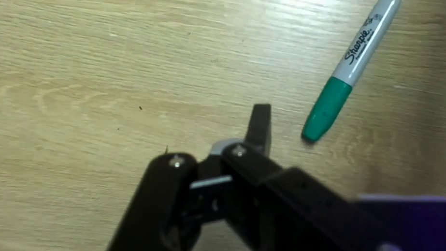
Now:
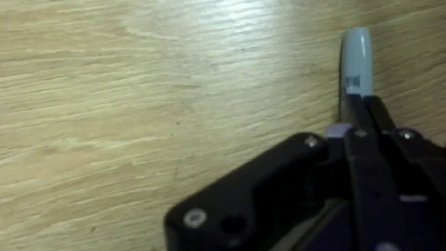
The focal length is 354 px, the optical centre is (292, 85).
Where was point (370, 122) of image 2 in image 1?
on the gripper
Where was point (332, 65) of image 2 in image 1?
out of view
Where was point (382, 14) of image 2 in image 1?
out of view
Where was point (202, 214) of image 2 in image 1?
on the gripper
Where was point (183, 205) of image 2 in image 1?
on the gripper
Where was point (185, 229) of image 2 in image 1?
on the gripper
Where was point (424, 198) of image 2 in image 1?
on the gripper
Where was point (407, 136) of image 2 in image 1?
on the gripper
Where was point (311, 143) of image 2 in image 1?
on the gripper
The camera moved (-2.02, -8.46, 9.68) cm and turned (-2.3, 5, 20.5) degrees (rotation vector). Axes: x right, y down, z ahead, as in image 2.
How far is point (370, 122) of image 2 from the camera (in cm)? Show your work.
In image 1: it moves with the camera, so can't triangulate
Estimated depth ~ 13.9 cm
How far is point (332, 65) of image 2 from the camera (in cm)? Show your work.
In image 1: out of view, so can't triangulate
Estimated depth ~ 19.4 cm
